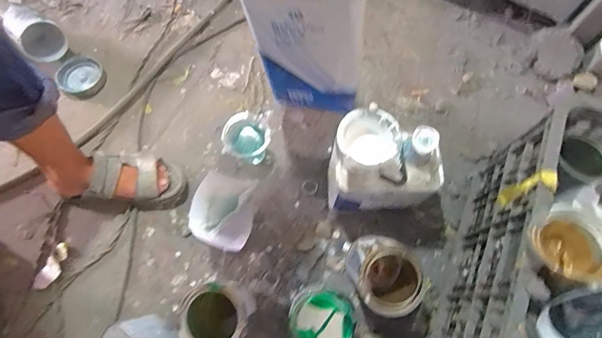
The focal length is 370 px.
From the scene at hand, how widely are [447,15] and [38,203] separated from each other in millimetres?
1051

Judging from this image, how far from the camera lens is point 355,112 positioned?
1.766ft

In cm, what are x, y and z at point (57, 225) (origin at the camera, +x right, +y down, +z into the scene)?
(-48.5, 11.4, 73.3)

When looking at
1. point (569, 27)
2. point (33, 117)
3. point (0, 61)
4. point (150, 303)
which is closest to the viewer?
point (0, 61)

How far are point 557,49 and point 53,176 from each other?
1.080 metres

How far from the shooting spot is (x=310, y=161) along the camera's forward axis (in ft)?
2.572

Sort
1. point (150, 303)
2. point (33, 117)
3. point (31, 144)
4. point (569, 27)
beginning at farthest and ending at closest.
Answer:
point (569, 27), point (150, 303), point (31, 144), point (33, 117)

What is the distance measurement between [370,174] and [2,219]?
29.03 inches

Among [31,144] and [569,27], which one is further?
[569,27]

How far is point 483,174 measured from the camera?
2.491ft

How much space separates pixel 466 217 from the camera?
2.370ft

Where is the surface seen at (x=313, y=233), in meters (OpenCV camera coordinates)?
(0.024, 0.127, 0.720)

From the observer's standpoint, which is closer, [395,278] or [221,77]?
[395,278]

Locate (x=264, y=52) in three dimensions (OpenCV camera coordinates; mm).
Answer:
(-56, -182, 574)

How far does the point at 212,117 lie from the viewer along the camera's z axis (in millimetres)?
826

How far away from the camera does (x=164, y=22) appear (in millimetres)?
907

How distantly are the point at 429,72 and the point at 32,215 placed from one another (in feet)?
3.007

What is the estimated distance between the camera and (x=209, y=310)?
2.289ft

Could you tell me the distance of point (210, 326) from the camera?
0.681 metres

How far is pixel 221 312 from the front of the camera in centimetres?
70.1

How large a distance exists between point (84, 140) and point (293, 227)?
49.1 centimetres

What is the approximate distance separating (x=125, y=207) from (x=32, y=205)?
189mm
